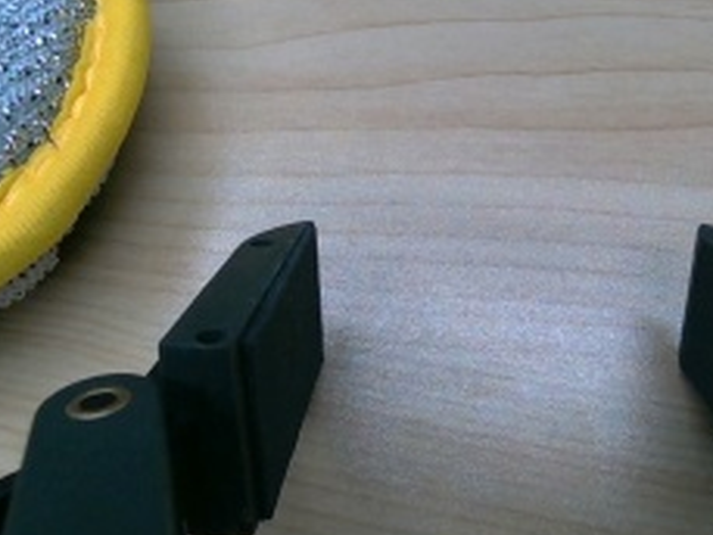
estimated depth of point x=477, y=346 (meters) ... 0.111
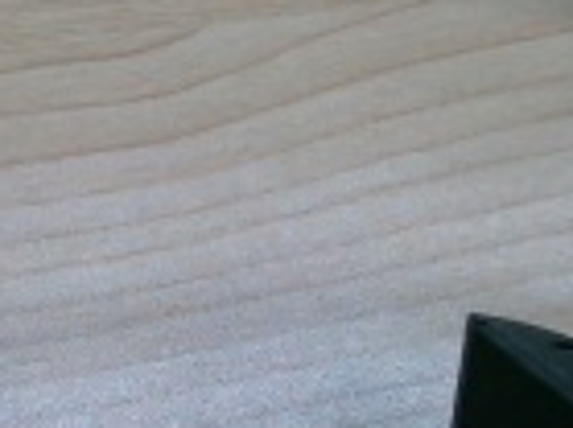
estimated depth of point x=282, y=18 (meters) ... 0.158
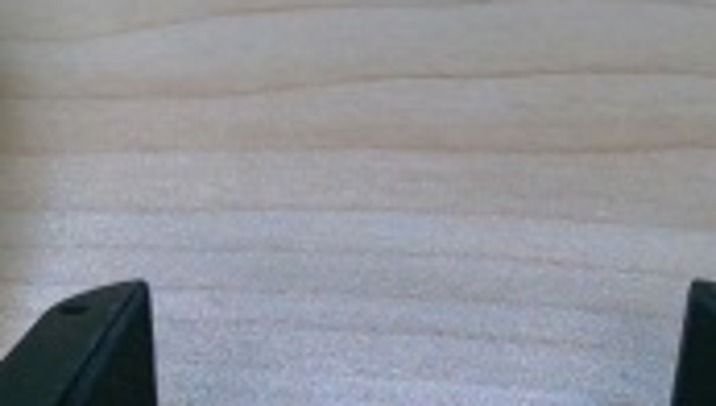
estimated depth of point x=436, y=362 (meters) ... 0.115
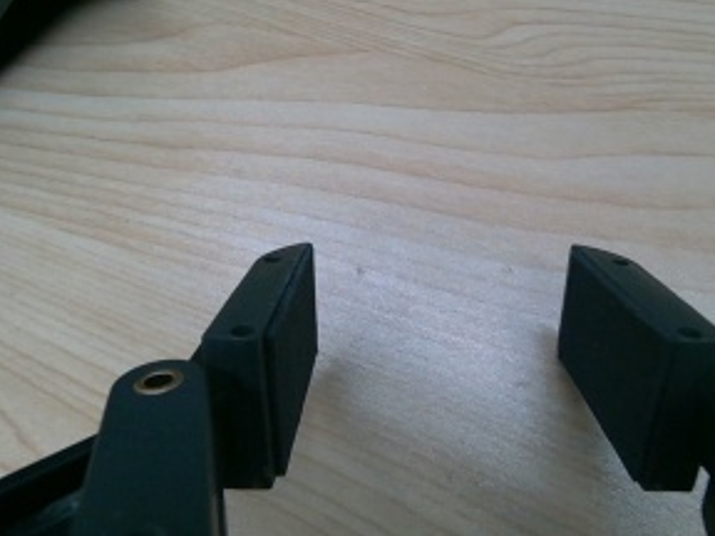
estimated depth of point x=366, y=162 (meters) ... 0.145
